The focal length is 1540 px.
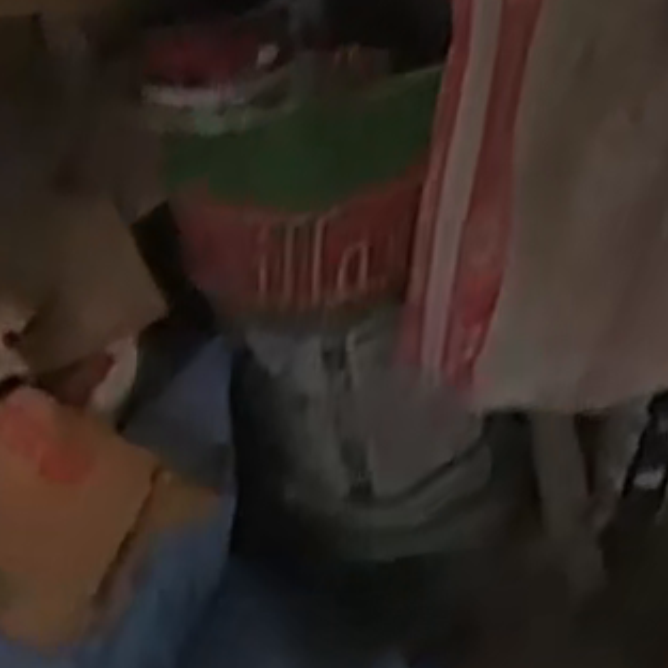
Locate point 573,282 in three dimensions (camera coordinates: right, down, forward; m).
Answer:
(0.196, -0.041, 1.261)

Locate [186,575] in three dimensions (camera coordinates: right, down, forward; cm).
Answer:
(-12.1, 19.8, 125.6)

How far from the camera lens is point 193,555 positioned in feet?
4.105

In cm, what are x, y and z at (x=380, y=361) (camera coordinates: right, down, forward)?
(3.9, 2.4, 128.4)

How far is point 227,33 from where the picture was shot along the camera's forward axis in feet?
3.967

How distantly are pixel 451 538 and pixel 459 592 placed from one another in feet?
0.180

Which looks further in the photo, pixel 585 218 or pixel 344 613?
pixel 344 613

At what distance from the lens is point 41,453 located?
1.221 meters

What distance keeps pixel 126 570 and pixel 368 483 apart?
0.230m

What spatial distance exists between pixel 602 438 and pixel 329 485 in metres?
0.359

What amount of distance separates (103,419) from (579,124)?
1.454 feet

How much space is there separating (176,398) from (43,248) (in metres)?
0.168

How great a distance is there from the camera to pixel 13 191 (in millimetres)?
1240

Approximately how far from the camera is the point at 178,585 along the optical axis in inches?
49.44

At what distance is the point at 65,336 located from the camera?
1260mm

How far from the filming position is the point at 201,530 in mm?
1245

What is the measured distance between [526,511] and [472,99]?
1.508ft

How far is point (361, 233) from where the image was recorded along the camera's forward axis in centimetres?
121.3

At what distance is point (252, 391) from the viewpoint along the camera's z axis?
4.199 ft
